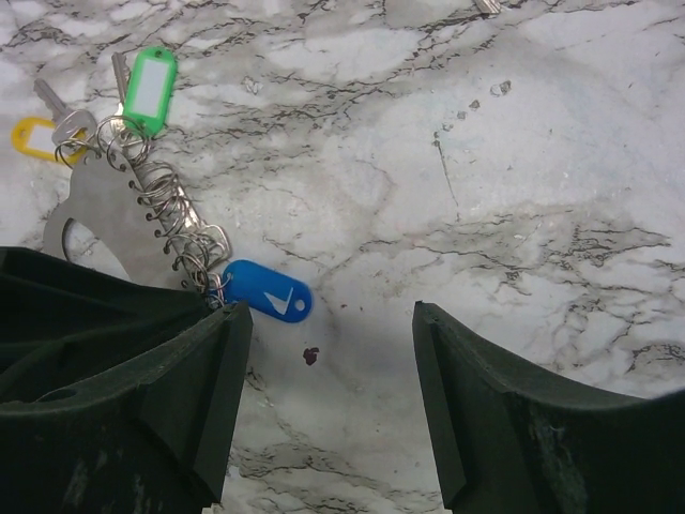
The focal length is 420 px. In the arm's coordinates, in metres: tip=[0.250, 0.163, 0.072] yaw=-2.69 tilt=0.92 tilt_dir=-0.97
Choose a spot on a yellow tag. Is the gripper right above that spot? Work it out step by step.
Yellow tag: pixel (32, 134)
Where the gripper would land: (357, 304)
Error right in the image: about -0.188 m
Error up in the image: about 0.099 m
Image right, in the arm's axes = (cos(yaw), sin(yaw)) = (cos(-2.69), sin(-2.69)) = (-0.900, -0.436)
Image up, in the arm's axes = (-sin(yaw), cos(yaw)) = (0.436, -0.900)
Move = error right * image right + error up * image up = -0.188 * (-0.900, -0.436) + 0.099 * (0.436, -0.900) = (0.212, -0.007) m
Goal = tip + move = (0.250, 0.163) + (0.212, -0.007) = (0.462, 0.156) m
Distance to move = sqrt(0.212^2 + (-0.007)^2) = 0.212 m
Lined up (within 0.02 m)? 0.212 >= 0.02, so no
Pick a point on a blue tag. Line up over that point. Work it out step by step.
Blue tag: pixel (282, 297)
Where the gripper would land: (357, 304)
Error right in the image: about -0.038 m
Error up in the image: about 0.004 m
Image right, in the arm's axes = (cos(yaw), sin(yaw)) = (cos(-2.69), sin(-2.69)) = (-0.900, -0.436)
Image up, in the arm's axes = (-sin(yaw), cos(yaw)) = (0.436, -0.900)
Move = error right * image right + error up * image up = -0.038 * (-0.900, -0.436) + 0.004 * (0.436, -0.900) = (0.036, 0.013) m
Goal = tip + move = (0.250, 0.163) + (0.036, 0.013) = (0.286, 0.176) m
Distance to move = sqrt(0.036^2 + 0.013^2) = 0.038 m
Lined up already (within 0.02 m)? 0.038 >= 0.02, so no
